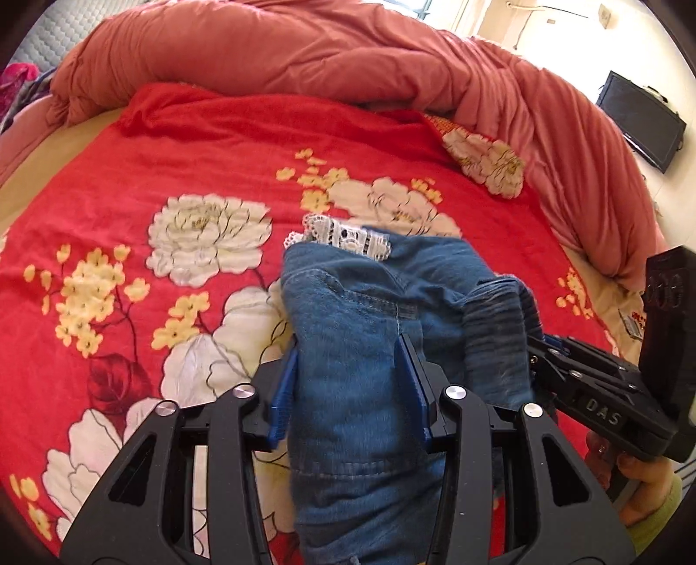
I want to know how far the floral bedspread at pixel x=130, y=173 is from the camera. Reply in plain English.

Its depth is about 0.214 metres.

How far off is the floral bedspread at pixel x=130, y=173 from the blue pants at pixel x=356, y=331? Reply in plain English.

0.302 metres

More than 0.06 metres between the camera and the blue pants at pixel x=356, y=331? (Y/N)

Y

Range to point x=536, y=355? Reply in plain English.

I'd estimate 0.118 metres.

